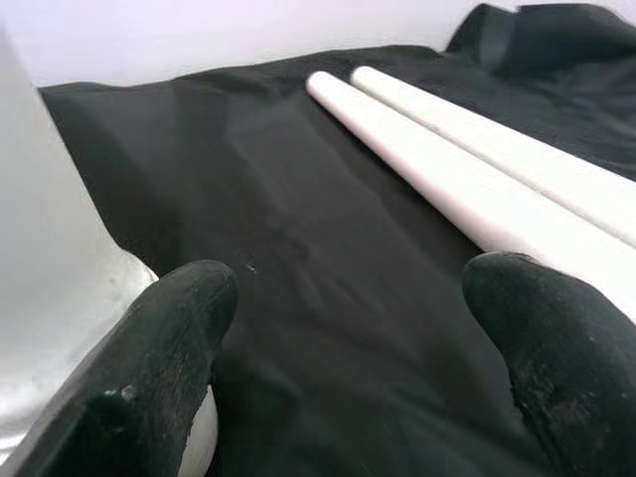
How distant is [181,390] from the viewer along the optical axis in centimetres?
6.8

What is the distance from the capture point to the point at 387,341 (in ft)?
0.54

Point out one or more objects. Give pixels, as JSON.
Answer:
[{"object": "loose legs", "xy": [478, 189]}]

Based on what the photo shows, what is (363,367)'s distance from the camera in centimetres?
15.4

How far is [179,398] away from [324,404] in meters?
0.09

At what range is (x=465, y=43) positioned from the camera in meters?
0.48

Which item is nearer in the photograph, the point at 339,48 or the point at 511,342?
the point at 511,342

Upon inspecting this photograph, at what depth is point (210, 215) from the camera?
0.23m

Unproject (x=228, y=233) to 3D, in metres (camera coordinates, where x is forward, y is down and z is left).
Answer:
(0.221, -0.001, 0.049)

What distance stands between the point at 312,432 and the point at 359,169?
7.14 inches

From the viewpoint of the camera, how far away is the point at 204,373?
7.7 centimetres

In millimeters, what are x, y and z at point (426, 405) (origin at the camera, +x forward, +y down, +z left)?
(139, 60, -38)

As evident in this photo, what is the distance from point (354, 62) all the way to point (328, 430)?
0.39 metres

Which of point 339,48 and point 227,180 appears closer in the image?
point 227,180

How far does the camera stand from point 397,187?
0.833 feet

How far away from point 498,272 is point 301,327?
10.1 centimetres

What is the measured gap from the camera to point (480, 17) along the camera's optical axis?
1.519 ft

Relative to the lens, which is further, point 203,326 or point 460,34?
point 460,34
